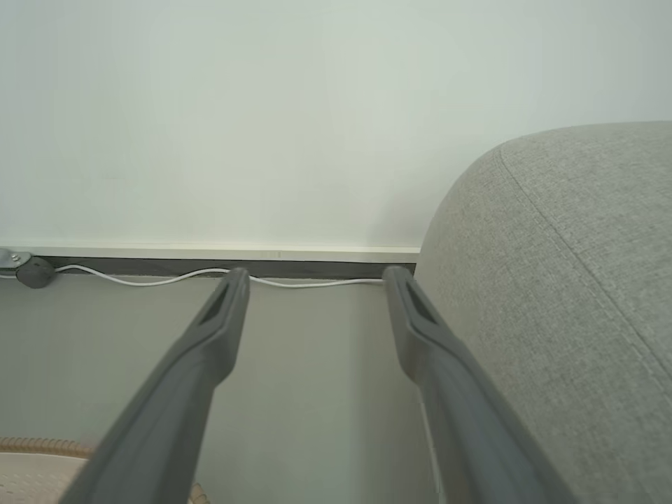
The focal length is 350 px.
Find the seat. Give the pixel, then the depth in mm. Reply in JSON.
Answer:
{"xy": [591, 295], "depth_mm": 152}

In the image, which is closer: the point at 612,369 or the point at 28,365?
the point at 612,369

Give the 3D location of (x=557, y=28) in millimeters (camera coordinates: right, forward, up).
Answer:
(221, 354, 224)

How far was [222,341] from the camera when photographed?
84 millimetres

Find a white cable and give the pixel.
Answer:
(141, 284)

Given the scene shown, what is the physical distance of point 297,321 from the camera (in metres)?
0.497

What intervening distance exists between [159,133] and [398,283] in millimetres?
433

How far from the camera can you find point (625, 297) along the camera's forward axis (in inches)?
5.63

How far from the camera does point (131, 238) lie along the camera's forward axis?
536mm

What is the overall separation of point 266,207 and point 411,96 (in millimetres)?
239

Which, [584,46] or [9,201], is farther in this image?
[9,201]

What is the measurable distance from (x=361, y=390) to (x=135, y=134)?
0.432 m

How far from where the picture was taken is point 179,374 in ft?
0.234

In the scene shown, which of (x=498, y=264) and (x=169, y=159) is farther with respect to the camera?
(x=169, y=159)

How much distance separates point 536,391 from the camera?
15.3cm

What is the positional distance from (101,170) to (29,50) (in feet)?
0.521

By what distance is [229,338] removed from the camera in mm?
87

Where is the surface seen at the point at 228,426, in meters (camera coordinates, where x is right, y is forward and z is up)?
(-0.123, 0.385, -0.200)

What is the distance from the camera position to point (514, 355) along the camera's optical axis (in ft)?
0.563
